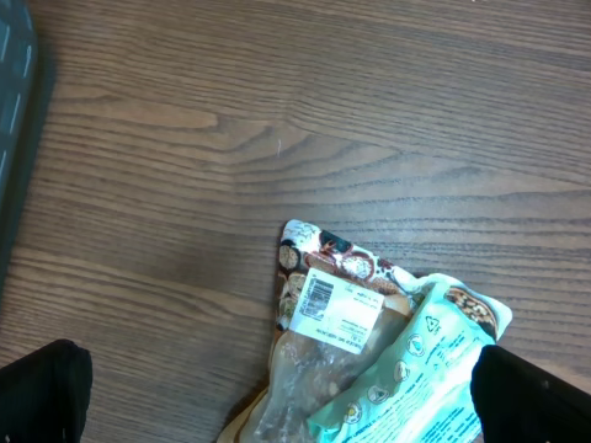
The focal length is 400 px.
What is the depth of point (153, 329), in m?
0.278
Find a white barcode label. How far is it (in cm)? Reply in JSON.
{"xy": [339, 307], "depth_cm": 24.0}
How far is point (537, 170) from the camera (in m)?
0.271
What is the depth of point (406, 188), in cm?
27.5
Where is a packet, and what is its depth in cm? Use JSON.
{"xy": [371, 375], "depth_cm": 23.1}
